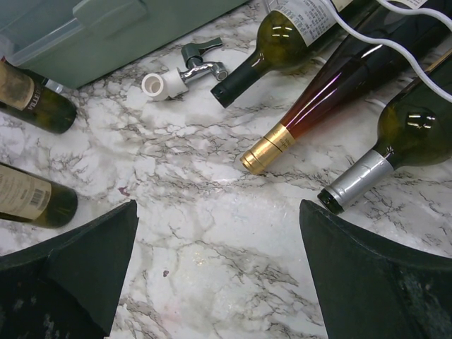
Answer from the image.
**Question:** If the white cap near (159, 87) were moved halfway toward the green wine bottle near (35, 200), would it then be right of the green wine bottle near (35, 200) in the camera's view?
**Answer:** yes

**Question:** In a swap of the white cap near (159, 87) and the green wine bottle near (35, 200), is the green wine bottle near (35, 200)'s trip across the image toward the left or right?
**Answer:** right

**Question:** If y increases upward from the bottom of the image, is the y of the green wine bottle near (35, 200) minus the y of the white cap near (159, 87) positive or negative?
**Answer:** negative

